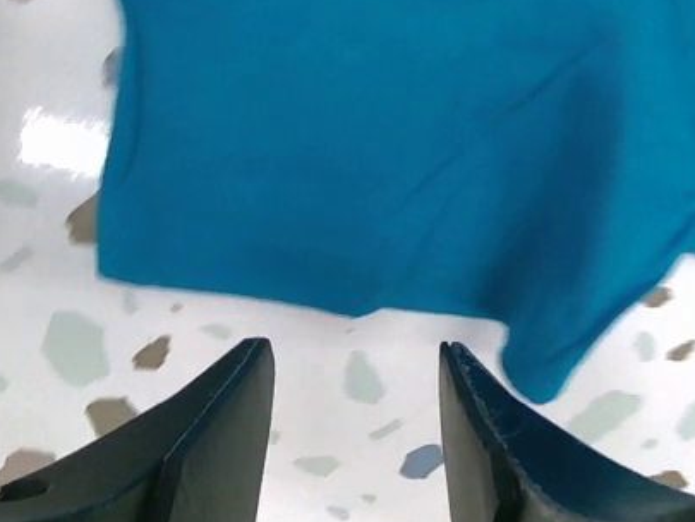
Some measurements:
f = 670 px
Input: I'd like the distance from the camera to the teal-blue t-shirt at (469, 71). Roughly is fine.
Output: 7 in.
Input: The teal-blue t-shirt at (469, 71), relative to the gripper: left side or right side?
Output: Right.
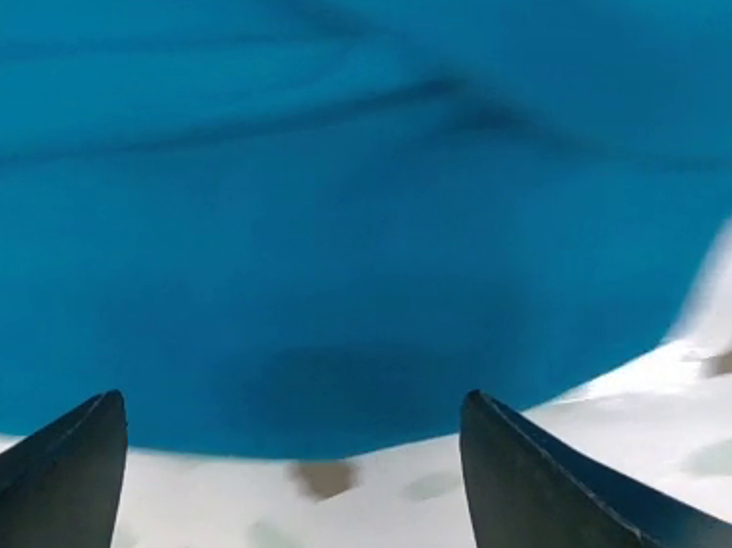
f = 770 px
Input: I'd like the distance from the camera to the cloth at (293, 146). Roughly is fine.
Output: 7 in.
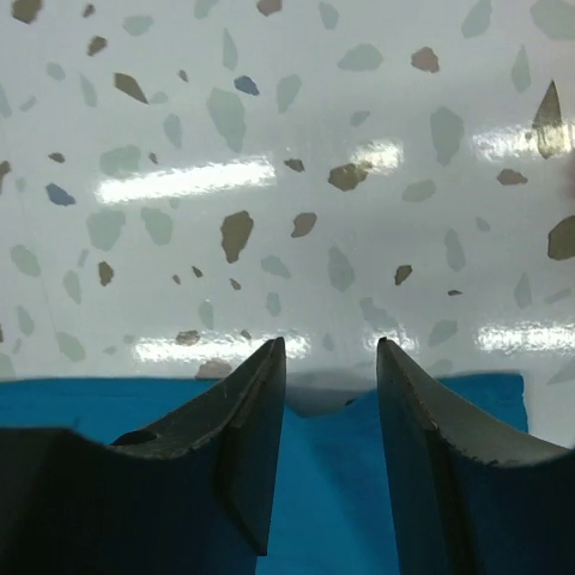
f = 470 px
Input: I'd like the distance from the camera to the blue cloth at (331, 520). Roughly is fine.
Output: 10 in.
